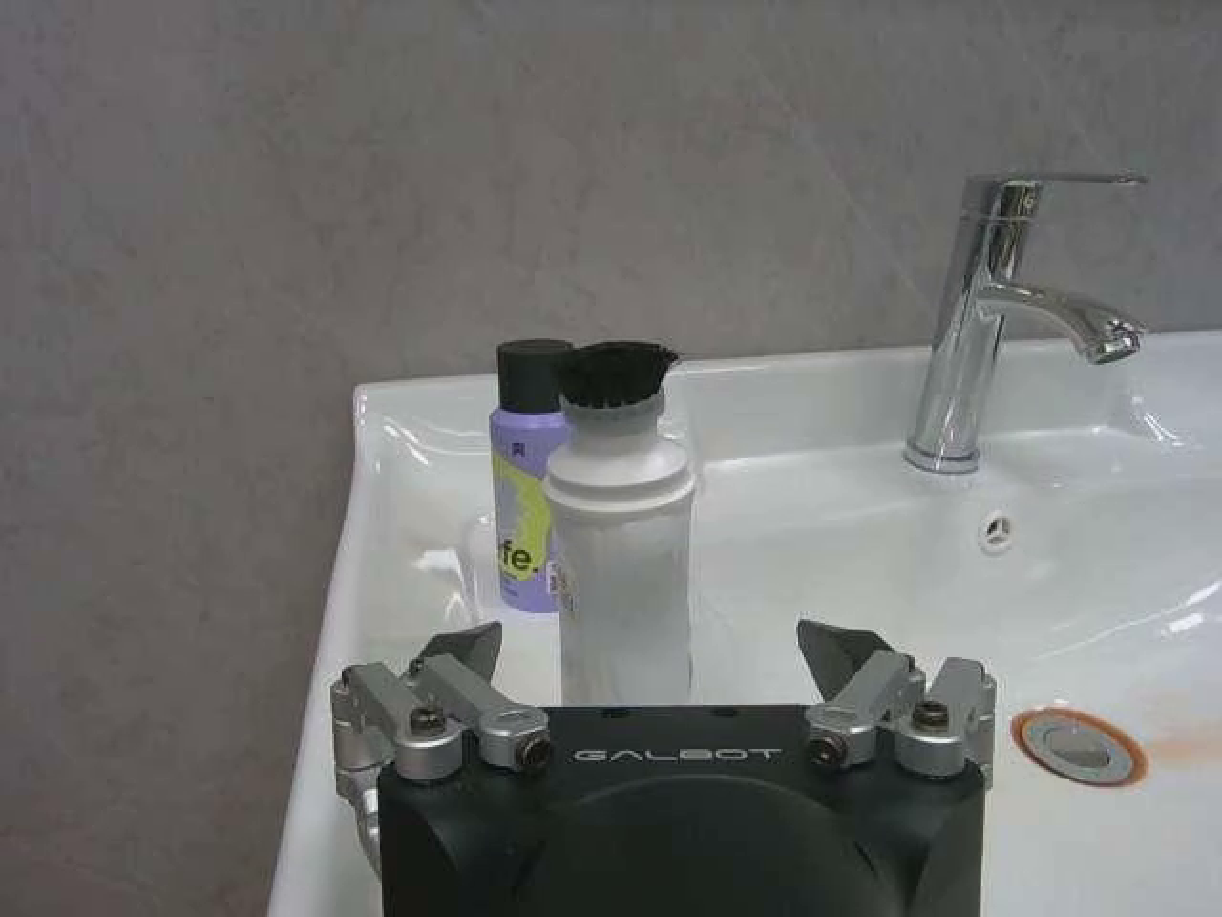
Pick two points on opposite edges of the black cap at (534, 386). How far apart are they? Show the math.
True size ≈ 3.3 cm
Edges: (534, 339), (534, 413)
Apparent size = 413 - 339 = 74 px
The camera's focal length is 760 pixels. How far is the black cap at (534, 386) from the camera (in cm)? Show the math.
Distance from the camera = focal length * true size / apparent size = 760 * 3.3 / 74 = 33.9 cm
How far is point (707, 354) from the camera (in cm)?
53.2
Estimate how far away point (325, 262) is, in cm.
44.8
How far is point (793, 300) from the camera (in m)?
0.535
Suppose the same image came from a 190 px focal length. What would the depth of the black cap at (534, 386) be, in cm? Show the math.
Distance from the camera = focal length * true size / apparent size = 190 * 3.3 / 74 = 8.5 cm
